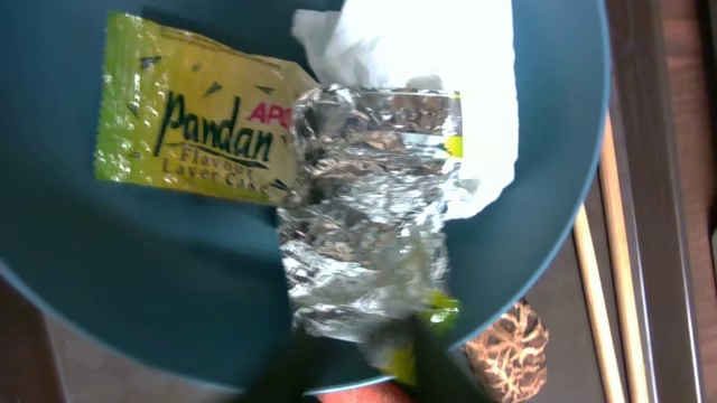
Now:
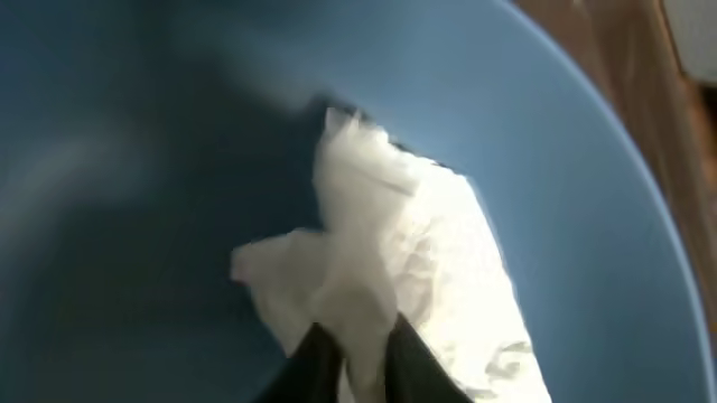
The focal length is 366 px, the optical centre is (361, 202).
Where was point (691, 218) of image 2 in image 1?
[655, 49]
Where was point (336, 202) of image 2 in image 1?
out of view
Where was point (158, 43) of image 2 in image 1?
out of view
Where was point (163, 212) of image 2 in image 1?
out of view
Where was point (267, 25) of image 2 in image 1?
out of view
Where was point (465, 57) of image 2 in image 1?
out of view
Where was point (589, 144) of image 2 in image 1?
out of view
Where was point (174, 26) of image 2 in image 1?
out of view
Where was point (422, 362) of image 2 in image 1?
on the gripper
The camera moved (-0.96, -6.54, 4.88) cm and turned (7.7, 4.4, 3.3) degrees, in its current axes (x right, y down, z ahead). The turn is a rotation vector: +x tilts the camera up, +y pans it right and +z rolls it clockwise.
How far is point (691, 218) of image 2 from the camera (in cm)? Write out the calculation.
Same point in image 1: (655, 49)
Lens distortion: small
Without the rotation = (655, 49) rotated by (-7.7, -4.4, -3.3) degrees = (593, 96)
Parallax in y = 96 - 218 = -122 px
Pixels from centre = 96 - 202 = -106 px
Depth = (focal length × move down - pixels from centre × move ahead) / parallax = (366 × (-6.54) - (-106) × 4.88) / (-122) = (-2393.64 - (-517.28)) / (-122) = -1876.36 / (-122) = 15.4 cm
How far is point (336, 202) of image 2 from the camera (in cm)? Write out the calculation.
Same point in image 1: out of view, so can't triangulate
Estimated depth ≈ 10.3 cm
